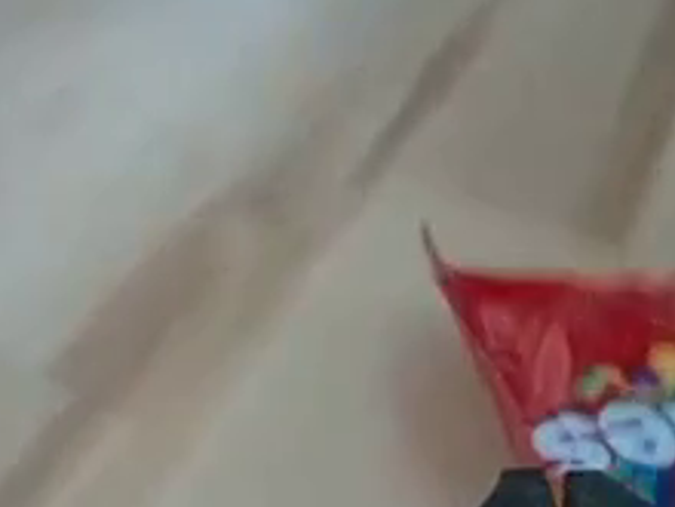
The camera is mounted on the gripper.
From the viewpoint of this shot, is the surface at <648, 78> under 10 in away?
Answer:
yep
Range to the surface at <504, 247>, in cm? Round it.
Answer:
approximately 16 cm
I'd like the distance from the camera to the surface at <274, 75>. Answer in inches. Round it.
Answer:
approximately 8 in
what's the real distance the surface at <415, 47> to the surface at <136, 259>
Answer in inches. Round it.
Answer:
approximately 3 in
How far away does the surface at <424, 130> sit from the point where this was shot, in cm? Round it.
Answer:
approximately 19 cm
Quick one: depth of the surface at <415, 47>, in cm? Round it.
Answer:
approximately 21 cm
